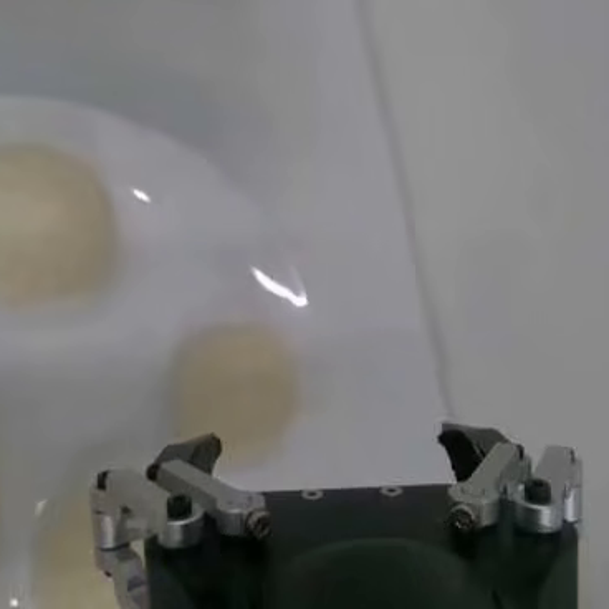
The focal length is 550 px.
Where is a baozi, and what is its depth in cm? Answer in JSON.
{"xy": [235, 381], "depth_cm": 35.9}
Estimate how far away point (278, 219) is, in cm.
42.0
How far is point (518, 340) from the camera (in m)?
0.453
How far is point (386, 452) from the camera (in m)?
0.449
